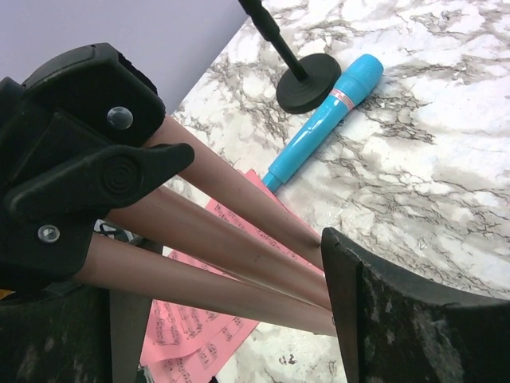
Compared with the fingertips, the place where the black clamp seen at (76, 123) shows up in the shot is higher.
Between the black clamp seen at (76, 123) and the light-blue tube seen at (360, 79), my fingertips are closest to the black clamp.
